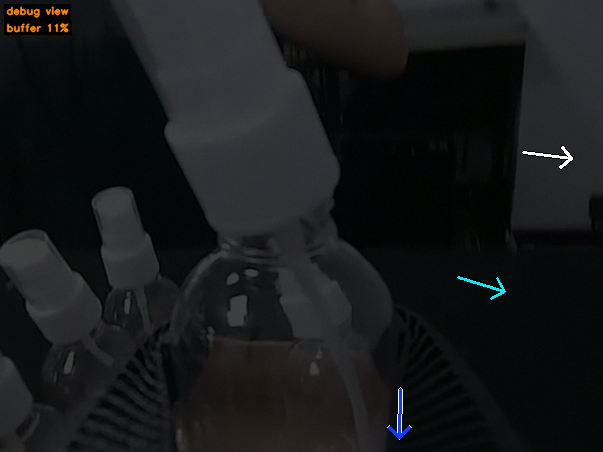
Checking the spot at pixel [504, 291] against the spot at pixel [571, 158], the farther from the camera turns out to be the spot at pixel [571, 158].
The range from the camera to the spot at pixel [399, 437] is 9.3 cm.
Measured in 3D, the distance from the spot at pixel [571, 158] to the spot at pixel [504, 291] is 141.7 cm.
